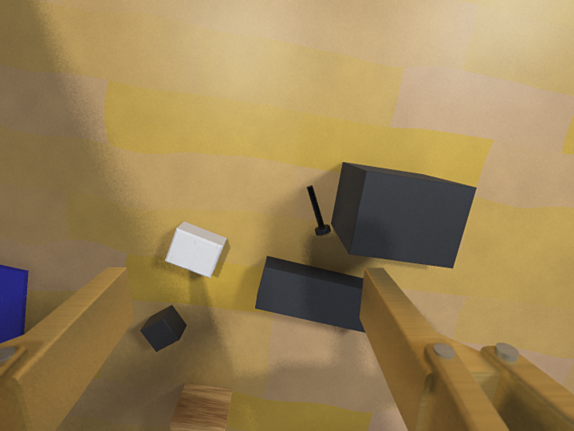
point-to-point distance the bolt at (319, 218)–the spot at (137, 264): 11.9 centimetres.
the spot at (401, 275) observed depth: 20.7 centimetres.
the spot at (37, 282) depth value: 20.3 centimetres.
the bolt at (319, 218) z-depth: 19.0 centimetres.
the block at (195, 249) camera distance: 18.2 centimetres.
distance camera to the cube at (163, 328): 19.3 centimetres.
